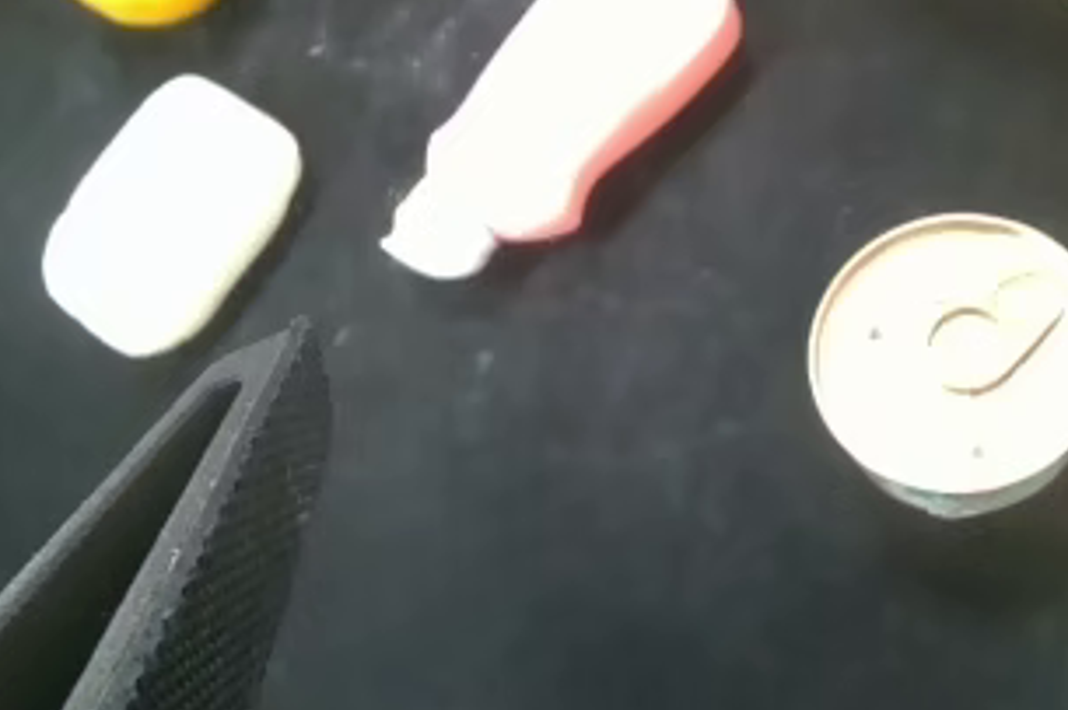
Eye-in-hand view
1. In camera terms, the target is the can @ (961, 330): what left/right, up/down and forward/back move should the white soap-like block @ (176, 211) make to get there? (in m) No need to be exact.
0.22m to the right, 0.05m down and 0.11m back
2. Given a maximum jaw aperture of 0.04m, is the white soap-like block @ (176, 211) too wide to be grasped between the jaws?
Yes
